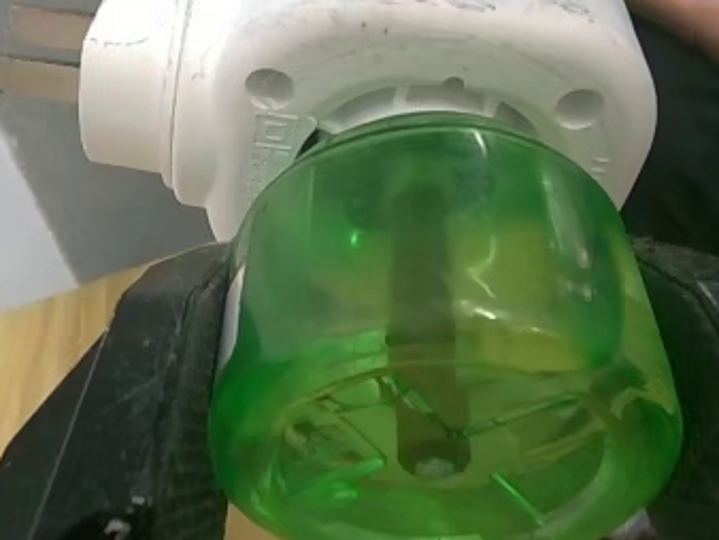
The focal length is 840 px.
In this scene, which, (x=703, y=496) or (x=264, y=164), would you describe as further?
(x=264, y=164)

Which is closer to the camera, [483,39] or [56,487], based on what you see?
[56,487]

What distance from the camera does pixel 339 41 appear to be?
0.284 ft

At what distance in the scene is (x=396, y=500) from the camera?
8.1cm

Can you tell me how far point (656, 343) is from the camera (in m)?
0.07

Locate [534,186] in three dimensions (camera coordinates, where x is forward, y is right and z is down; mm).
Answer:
(80, 17, -8)

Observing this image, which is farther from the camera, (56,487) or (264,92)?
(264,92)

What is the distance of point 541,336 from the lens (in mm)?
68

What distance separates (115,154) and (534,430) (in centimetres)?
6.3

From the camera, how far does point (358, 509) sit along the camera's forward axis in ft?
0.27

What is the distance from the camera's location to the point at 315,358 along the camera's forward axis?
6.9 cm

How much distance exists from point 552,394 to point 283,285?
25 mm

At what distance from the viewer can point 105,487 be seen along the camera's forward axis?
6.1cm

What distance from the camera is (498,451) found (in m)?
0.08

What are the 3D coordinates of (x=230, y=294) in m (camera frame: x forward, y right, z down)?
(0.085, -0.013, 0.002)

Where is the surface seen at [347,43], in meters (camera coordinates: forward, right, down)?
(0.087, -0.001, -0.024)

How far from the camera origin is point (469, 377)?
6.9 centimetres

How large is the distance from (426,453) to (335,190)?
26 mm

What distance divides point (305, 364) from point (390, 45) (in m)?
0.04

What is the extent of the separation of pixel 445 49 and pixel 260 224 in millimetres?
27
